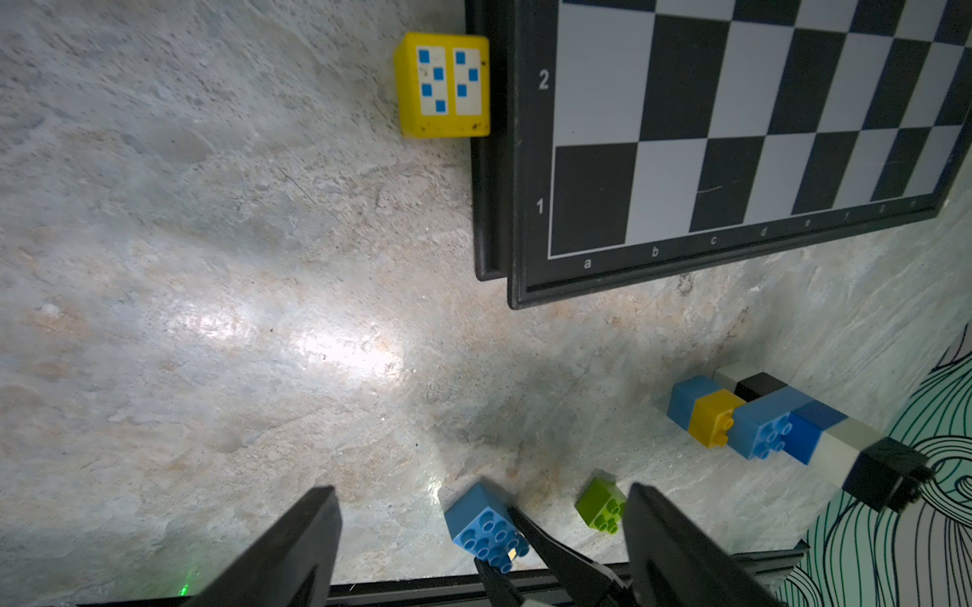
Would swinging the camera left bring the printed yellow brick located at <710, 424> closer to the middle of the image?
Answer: no
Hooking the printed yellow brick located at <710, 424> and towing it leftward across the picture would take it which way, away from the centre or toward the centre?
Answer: toward the centre
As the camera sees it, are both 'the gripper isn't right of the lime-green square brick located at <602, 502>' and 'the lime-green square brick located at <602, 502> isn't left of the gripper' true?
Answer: yes
